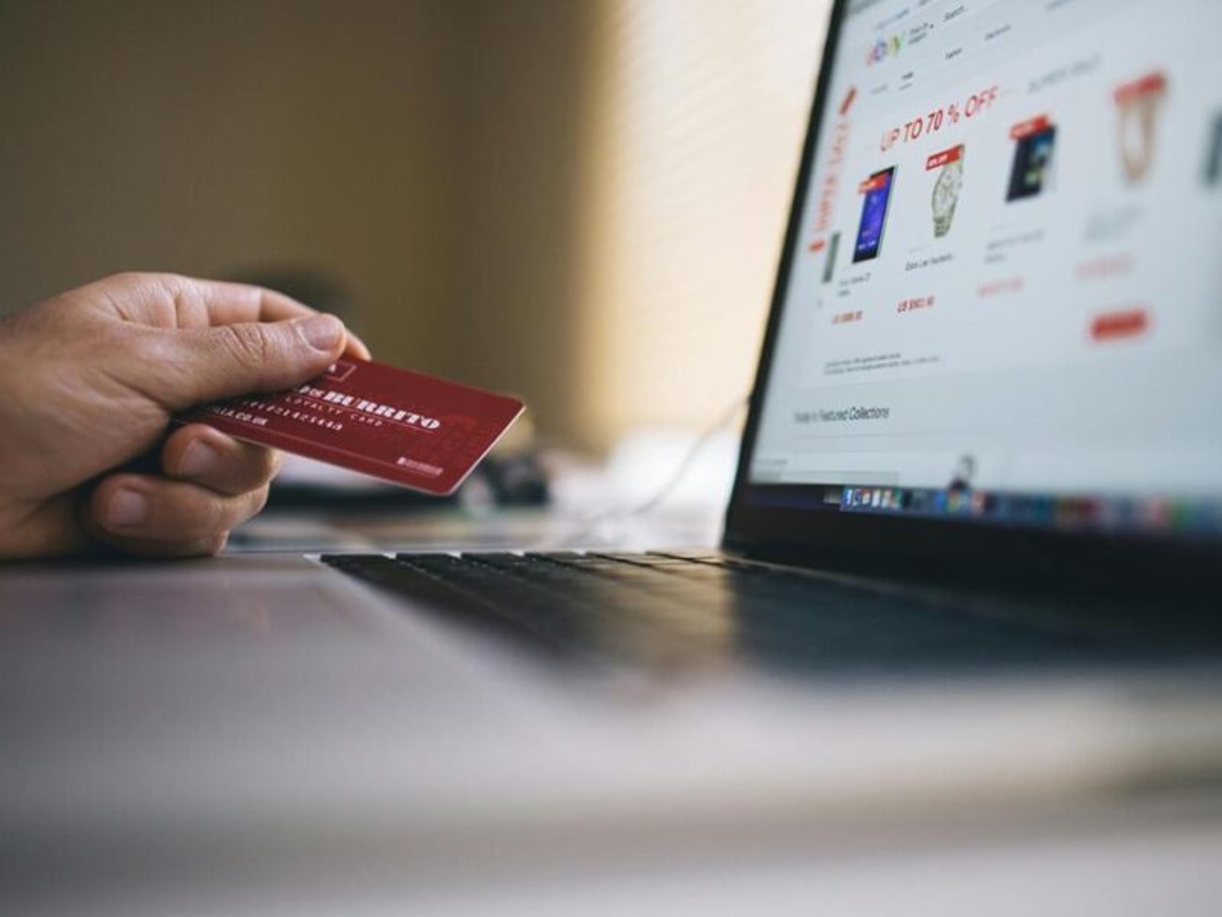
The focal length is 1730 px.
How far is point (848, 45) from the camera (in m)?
0.480
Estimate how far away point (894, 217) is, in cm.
43.0
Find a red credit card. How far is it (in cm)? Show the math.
Location: (373, 422)
Edges: (181, 416), (507, 428)
Span in the image = sqrt((507 - 181)**2 + (428 - 416)**2) = 326 px
Physical span ~ 8.4 cm
Distance = focal length * physical span / span in the image = 1730 * 8.4 / 326 = 44.6 cm
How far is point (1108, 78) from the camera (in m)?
0.368
